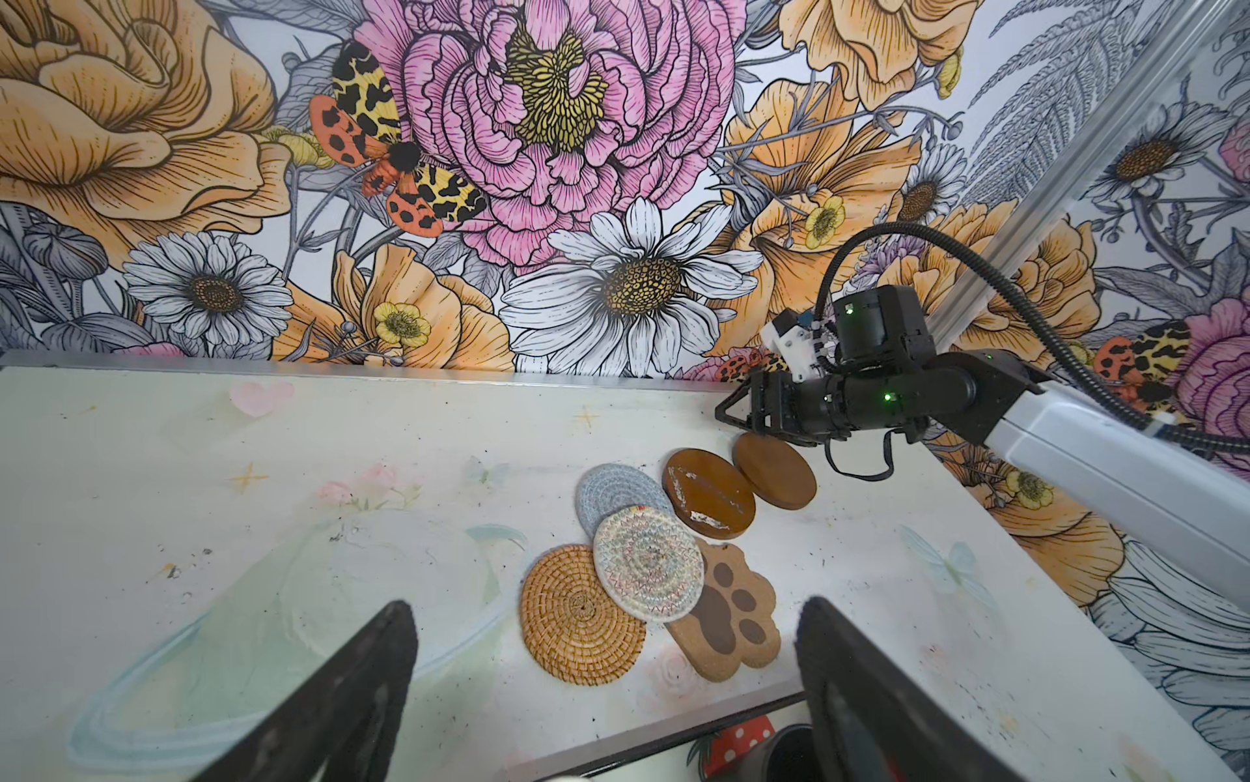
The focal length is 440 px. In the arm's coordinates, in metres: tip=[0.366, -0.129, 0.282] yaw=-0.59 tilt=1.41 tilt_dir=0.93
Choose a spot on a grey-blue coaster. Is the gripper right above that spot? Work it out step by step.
Grey-blue coaster: at (614, 487)
Where the gripper would land: below the picture
Error right in the picture ~ 0.084 m
Error up in the picture ~ 0.268 m
Picture right, in the arm's axes = (cos(yaw), sin(yaw)) = (cos(-0.59), sin(-0.59)) = (0.831, -0.556)
Picture up, in the arm's axes = (-sin(yaw), cos(yaw)) = (0.556, 0.831)
Move = error right * picture right + error up * picture up = 0.084 * (0.831, -0.556) + 0.268 * (0.556, 0.831) = (0.219, 0.176) m
Goal = tip + move = (0.366, -0.129) + (0.219, 0.176) = (0.585, 0.047) m
Distance to move = sqrt(0.219**2 + 0.176**2) = 0.281 m
Lined up (within 0.02 m)? 0.281 >= 0.02, so no
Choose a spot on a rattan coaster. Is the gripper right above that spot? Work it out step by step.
Rattan coaster: at (583, 639)
Where the gripper would land: below the picture
Error right in the picture ~ 0.056 m
Error up in the picture ~ 0.121 m
Picture right, in the arm's axes = (cos(yaw), sin(yaw)) = (cos(-0.59), sin(-0.59)) = (0.831, -0.556)
Picture up, in the arm's axes = (-sin(yaw), cos(yaw)) = (0.556, 0.831)
Move = error right * picture right + error up * picture up = 0.056 * (0.831, -0.556) + 0.121 * (0.556, 0.831) = (0.114, 0.069) m
Goal = tip + move = (0.366, -0.129) + (0.114, 0.069) = (0.480, -0.060) m
Distance to move = sqrt(0.114**2 + 0.069**2) = 0.133 m
Lined up (within 0.02 m)? 0.133 >= 0.02, so no
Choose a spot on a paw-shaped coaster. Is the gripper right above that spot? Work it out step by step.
Paw-shaped coaster: at (726, 633)
Where the gripper would land: below the picture
Error right in the picture ~ 0.186 m
Error up in the picture ~ 0.139 m
Picture right, in the arm's axes = (cos(yaw), sin(yaw)) = (cos(-0.59), sin(-0.59)) = (0.831, -0.556)
Picture up, in the arm's axes = (-sin(yaw), cos(yaw)) = (0.556, 0.831)
Move = error right * picture right + error up * picture up = 0.186 * (0.831, -0.556) + 0.139 * (0.556, 0.831) = (0.232, 0.012) m
Goal = tip + move = (0.366, -0.129) + (0.232, 0.012) = (0.598, -0.117) m
Distance to move = sqrt(0.232**2 + 0.012**2) = 0.232 m
Lined up (within 0.02 m)? 0.232 >= 0.02, so no
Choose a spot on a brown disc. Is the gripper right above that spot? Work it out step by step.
Brown disc: at (705, 484)
Where the gripper would land: below the picture
Error right in the picture ~ 0.192 m
Error up in the picture ~ 0.291 m
Picture right, in the arm's axes = (cos(yaw), sin(yaw)) = (cos(-0.59), sin(-0.59)) = (0.831, -0.556)
Picture up, in the arm's axes = (-sin(yaw), cos(yaw)) = (0.556, 0.831)
Move = error right * picture right + error up * picture up = 0.192 * (0.831, -0.556) + 0.291 * (0.556, 0.831) = (0.321, 0.135) m
Goal = tip + move = (0.366, -0.129) + (0.321, 0.135) = (0.687, 0.006) m
Distance to move = sqrt(0.321**2 + 0.135**2) = 0.348 m
Lined up (within 0.02 m)? 0.348 >= 0.02, so no
